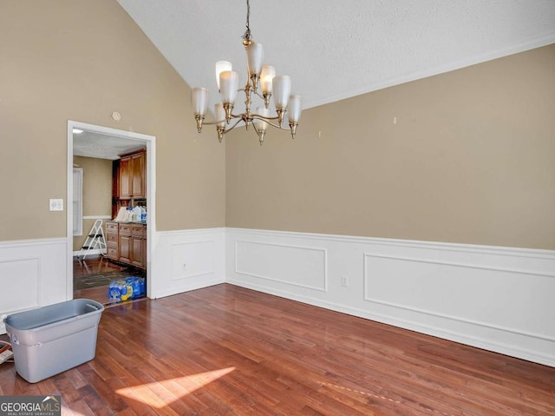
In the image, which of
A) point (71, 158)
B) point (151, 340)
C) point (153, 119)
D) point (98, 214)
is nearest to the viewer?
point (151, 340)

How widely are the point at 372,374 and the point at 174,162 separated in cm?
341

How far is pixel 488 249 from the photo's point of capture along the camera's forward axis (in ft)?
8.98

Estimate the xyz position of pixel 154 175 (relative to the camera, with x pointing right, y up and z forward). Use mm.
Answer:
(-1570, 411, 4145)

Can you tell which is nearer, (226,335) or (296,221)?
(226,335)

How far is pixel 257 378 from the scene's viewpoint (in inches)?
89.8

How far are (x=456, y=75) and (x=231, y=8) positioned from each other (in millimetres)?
2258

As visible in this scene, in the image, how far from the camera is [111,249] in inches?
257

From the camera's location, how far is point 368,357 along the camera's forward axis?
102 inches

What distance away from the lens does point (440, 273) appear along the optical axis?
299 cm

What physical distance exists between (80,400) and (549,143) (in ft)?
12.2

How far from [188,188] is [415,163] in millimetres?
2930

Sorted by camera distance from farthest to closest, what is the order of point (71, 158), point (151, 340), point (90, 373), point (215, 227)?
point (215, 227)
point (71, 158)
point (151, 340)
point (90, 373)

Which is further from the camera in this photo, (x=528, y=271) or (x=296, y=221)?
(x=296, y=221)

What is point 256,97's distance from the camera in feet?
14.1

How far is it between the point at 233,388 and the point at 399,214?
2.18 meters

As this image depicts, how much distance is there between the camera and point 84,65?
351 cm

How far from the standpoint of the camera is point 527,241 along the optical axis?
2570mm

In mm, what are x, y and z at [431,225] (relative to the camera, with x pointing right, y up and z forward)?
(1448, -163, 3047)

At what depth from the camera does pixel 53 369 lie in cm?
228

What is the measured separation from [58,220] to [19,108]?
3.69 feet

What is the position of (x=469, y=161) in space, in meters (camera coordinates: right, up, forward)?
(1.68, 0.40, 2.83)

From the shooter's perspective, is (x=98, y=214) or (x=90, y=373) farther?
(x=98, y=214)
